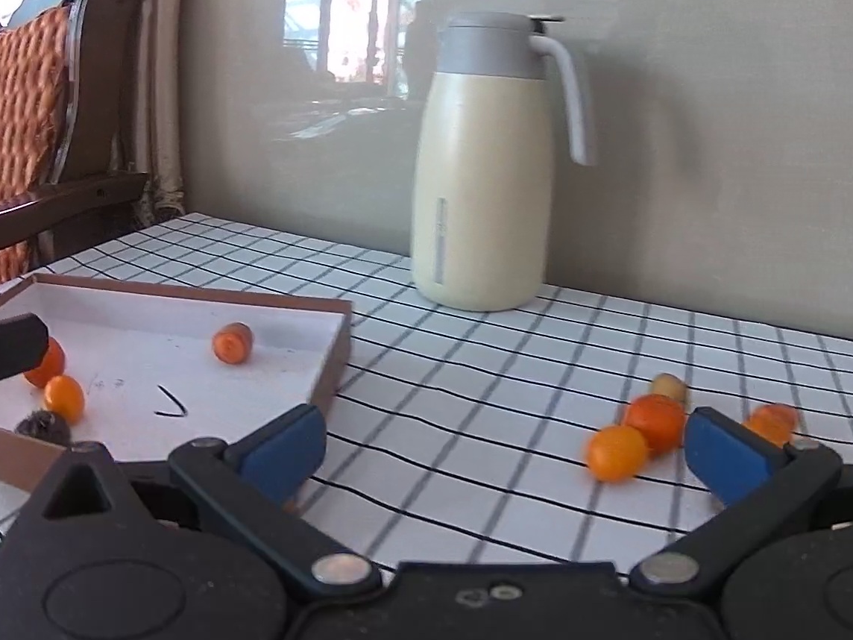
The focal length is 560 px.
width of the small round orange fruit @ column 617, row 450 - 0.037 meters.
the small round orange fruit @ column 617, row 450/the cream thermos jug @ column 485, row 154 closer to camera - The small round orange fruit.
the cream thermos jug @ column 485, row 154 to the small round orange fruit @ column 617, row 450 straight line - 0.277 meters.
